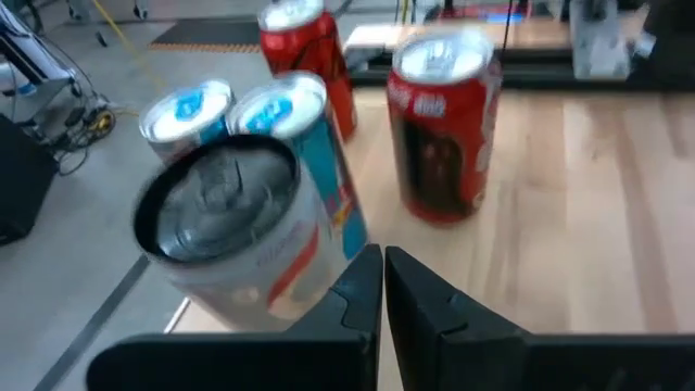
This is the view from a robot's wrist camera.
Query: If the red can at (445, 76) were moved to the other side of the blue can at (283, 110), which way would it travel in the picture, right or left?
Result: left
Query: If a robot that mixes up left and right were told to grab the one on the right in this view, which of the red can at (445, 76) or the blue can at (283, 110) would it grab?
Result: the blue can
